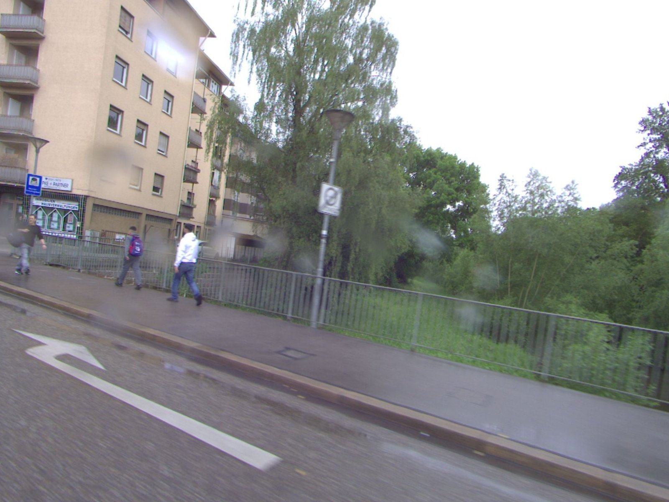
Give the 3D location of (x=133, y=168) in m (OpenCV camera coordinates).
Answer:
(-13.37, -5.24, 27.25)

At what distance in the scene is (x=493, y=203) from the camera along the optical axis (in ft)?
123

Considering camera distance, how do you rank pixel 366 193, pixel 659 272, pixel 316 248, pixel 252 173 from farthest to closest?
pixel 659 272
pixel 252 173
pixel 316 248
pixel 366 193

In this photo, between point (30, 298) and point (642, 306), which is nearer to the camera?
point (30, 298)

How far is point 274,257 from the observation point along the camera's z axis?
87.9 ft

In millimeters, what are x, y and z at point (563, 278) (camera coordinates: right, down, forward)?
(18620, 2208, 34039)

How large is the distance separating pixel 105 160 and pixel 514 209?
1175 inches

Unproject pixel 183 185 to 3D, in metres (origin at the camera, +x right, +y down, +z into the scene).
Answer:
(-13.87, -5.81, 37.64)

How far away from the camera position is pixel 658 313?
38.9 meters

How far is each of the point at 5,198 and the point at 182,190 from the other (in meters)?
14.0

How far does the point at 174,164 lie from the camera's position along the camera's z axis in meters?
31.4

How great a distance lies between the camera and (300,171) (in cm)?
2209

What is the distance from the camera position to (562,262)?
35677 mm

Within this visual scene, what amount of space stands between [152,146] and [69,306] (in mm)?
23836

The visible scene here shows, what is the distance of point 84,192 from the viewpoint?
23.4 meters

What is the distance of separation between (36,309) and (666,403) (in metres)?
9.93

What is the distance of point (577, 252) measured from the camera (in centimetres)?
3346

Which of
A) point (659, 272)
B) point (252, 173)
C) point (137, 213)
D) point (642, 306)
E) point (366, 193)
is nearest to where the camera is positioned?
point (366, 193)

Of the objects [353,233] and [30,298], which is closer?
[30,298]

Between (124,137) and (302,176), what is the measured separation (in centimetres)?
1250

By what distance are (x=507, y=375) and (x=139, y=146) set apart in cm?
2554

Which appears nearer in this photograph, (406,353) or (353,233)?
(406,353)

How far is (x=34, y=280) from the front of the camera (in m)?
10.1
